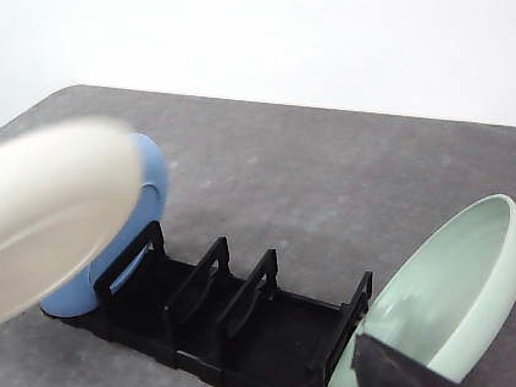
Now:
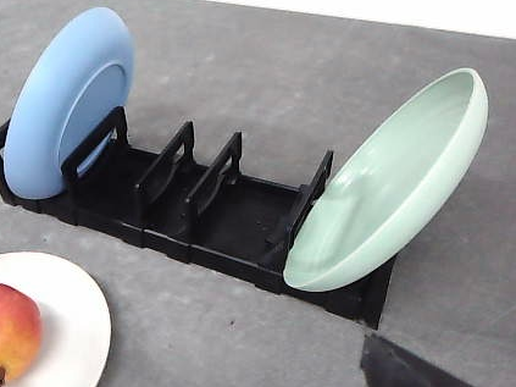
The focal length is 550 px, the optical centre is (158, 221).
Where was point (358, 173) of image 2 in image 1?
[402, 295]
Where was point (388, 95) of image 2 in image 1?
[439, 199]
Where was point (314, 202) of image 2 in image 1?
[356, 323]
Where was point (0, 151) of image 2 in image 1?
hidden
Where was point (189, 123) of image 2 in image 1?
[223, 239]
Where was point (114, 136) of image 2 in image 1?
[150, 248]
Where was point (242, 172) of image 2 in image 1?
[280, 287]
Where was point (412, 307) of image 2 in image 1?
out of view
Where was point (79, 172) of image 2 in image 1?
[113, 289]
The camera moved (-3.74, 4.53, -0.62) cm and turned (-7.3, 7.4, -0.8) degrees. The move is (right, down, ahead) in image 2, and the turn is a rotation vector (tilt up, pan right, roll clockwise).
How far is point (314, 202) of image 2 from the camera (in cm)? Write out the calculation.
In image 1: (356, 323)
Lens distortion: small
Without the rotation = (356, 323) rotated by (7.3, -7.4, 0.8) degrees = (276, 251)
Disparity in y = 251 − 202 = 49 px
Pixels from centre = 251 − 221 = 30 px
Depth = (focal length × move down − pixels from centre × move ahead) / disparity = (550 × 4.53 − 30 × (-0.62)) / 49 = (2491.5 − (-18.6)) / 49 = 2510.1 / 49 = 51.2 cm
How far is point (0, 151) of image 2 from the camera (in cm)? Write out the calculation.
In image 1: hidden, so can't triangulate
Depth by eye ≈ 58.3 cm
